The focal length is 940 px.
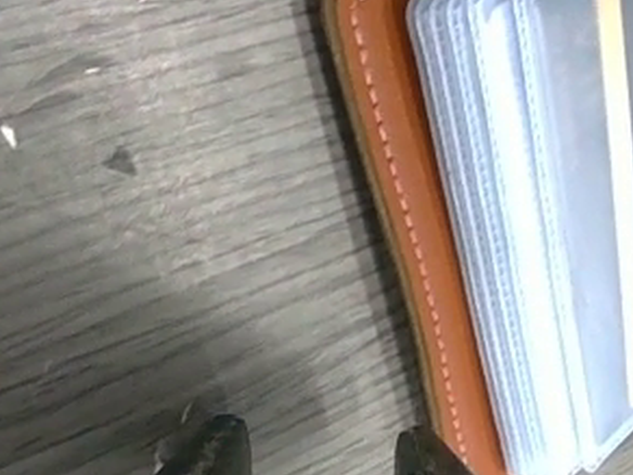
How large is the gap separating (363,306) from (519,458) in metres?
0.043

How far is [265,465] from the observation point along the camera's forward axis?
0.154m

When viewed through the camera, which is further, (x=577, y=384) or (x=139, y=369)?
(x=577, y=384)

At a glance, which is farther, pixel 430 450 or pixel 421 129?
pixel 421 129

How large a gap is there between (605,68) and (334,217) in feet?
0.160

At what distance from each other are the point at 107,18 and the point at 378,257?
0.059m

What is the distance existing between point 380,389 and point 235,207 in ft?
0.150

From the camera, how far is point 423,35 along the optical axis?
0.137 meters

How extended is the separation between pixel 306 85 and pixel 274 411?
52 millimetres

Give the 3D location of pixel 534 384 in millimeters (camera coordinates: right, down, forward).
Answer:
(38, 26, 161)

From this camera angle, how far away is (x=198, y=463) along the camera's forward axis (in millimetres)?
117

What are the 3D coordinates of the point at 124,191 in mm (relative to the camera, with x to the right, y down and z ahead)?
(-26, -6, 129)

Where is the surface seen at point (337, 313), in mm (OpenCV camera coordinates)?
(3, 13, 154)

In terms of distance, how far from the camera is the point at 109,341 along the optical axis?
133mm

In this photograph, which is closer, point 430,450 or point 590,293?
point 430,450

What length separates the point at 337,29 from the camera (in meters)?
0.137

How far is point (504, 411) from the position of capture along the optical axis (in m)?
0.164

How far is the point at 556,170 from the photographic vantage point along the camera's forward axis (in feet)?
0.489

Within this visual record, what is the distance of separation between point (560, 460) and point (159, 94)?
0.098 metres

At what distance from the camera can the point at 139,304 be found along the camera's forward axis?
0.135 metres

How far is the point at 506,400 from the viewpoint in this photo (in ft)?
0.536
